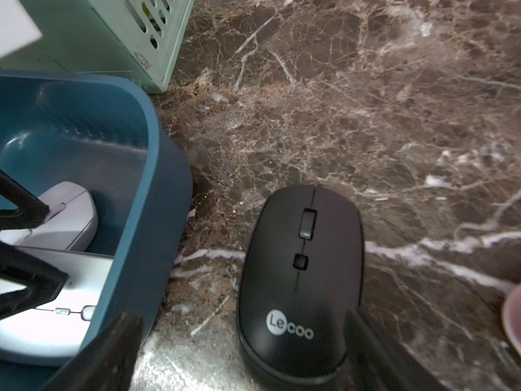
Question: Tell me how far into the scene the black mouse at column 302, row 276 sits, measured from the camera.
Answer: 11.6cm.

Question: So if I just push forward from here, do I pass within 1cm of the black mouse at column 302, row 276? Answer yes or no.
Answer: No.

